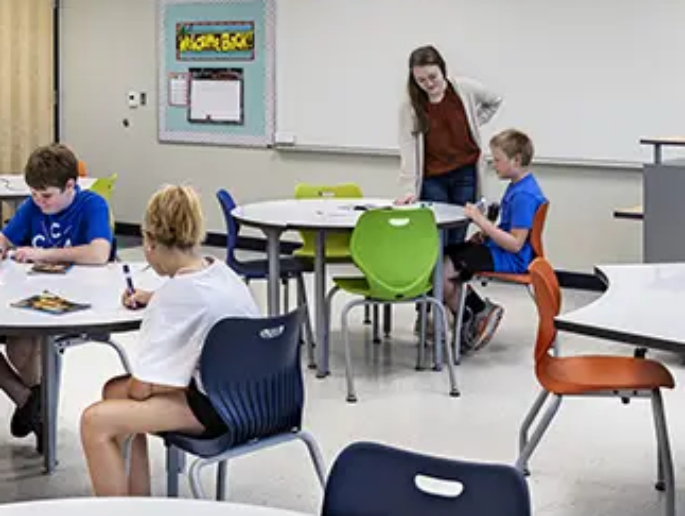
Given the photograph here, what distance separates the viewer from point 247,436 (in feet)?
11.9

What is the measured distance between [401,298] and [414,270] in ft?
0.47

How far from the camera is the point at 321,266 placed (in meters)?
6.41

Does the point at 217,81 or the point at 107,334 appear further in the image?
the point at 217,81

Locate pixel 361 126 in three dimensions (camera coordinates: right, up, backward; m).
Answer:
(0.14, 0.98, -9.63)

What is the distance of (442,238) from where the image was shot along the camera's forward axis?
627cm

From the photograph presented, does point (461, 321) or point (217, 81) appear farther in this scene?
point (217, 81)

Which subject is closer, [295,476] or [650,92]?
[295,476]

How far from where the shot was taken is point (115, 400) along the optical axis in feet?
12.3

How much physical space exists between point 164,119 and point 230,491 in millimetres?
6383

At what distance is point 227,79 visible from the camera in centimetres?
1024

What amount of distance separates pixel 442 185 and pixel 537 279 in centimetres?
304

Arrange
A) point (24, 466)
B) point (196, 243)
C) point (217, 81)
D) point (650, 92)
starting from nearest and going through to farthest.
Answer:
point (196, 243), point (24, 466), point (650, 92), point (217, 81)

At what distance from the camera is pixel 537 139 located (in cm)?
893

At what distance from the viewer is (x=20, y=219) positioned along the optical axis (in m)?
5.05

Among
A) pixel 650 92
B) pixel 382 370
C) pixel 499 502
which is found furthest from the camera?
pixel 650 92

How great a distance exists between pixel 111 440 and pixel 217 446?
0.98 feet

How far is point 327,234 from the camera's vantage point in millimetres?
6608

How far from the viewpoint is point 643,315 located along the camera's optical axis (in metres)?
4.17

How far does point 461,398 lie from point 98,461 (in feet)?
9.25

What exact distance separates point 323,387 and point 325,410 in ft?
1.38

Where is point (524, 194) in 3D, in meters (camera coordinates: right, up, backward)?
(0.89, 0.32, -6.59)

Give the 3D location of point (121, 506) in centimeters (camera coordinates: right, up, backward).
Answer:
(-39, -44, -226)
